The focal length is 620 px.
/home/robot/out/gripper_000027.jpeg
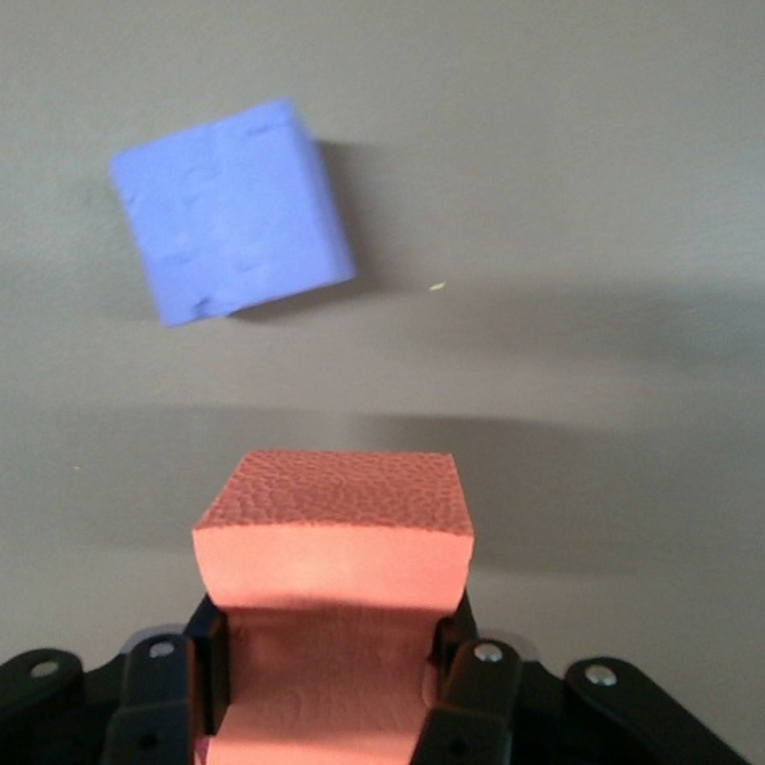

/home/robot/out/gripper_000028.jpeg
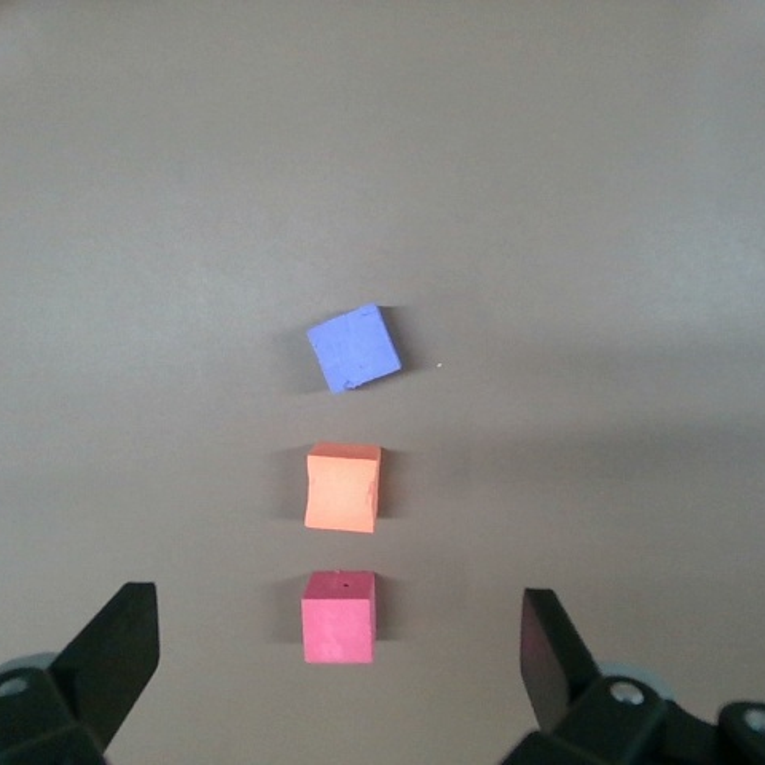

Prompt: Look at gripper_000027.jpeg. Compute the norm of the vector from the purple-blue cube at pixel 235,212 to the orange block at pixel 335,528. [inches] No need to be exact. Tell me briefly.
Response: Around 4 inches.

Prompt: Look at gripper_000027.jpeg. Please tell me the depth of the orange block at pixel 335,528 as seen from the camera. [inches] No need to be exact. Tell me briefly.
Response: It's about 5 inches away.

